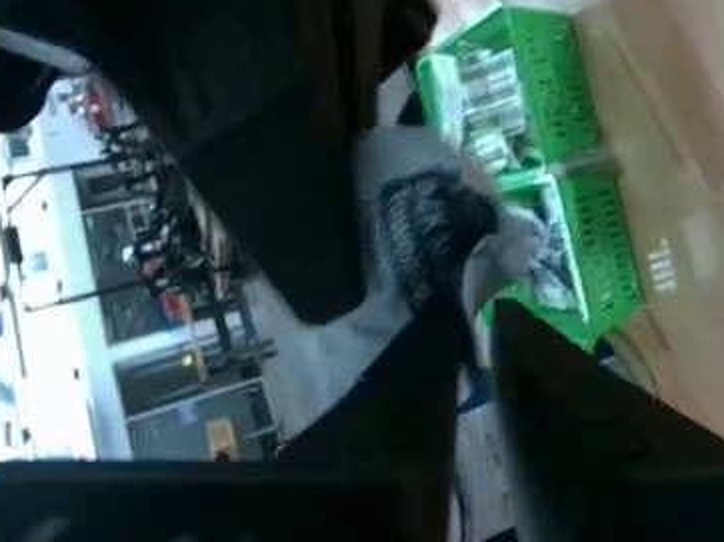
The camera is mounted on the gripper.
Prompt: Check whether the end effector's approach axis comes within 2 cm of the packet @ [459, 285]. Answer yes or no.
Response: Yes.

